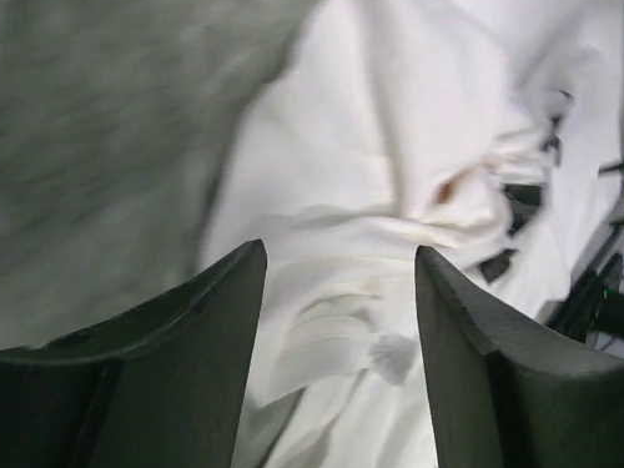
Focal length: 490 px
the cloth @ (x=411, y=106) lateral displacement from the fingertips: 0.032 m right.
forward TCP travel left to the cloth @ (x=411, y=106): 0.113 m.
